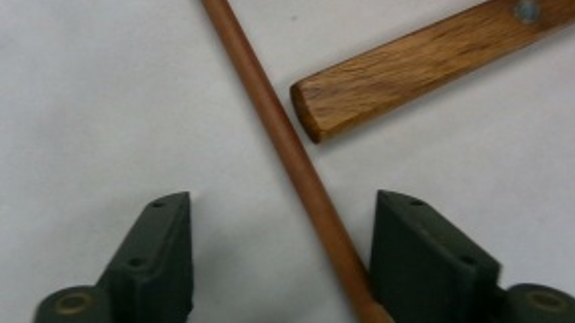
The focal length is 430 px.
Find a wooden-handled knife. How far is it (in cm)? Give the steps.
Location: (366, 86)
Endpoints: (472, 9), (494, 58)
Size in the image = sqrt((494 - 472)^2 + (58 - 9)^2) = 54 px
True size: about 1.4 cm
Distance from the camera = focal length * true size / size in the image = 430 * 1.4 / 54 = 11.1 cm
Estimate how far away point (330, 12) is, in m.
0.12
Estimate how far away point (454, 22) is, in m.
0.11
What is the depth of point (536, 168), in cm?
11.6
